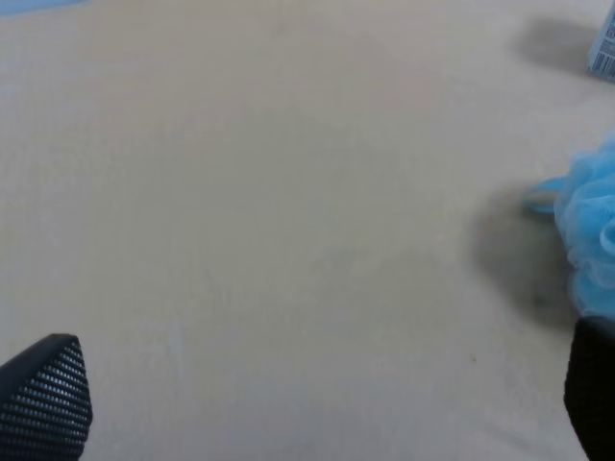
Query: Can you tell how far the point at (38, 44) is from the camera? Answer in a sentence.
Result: From where the picture was taken, the point at (38, 44) is about 0.570 meters away.
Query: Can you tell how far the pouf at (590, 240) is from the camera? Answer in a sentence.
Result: From where the picture was taken, the pouf at (590, 240) is about 0.358 meters away.
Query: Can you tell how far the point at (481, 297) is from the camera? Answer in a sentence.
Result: From where the picture was taken, the point at (481, 297) is about 0.397 meters away.
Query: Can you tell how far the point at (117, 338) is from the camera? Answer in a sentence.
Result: From where the picture was taken, the point at (117, 338) is about 0.391 meters away.
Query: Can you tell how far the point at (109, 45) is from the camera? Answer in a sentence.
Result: From where the picture was taken, the point at (109, 45) is about 0.564 meters away.
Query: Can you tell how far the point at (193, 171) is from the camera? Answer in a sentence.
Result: From where the picture was taken, the point at (193, 171) is about 0.471 meters away.
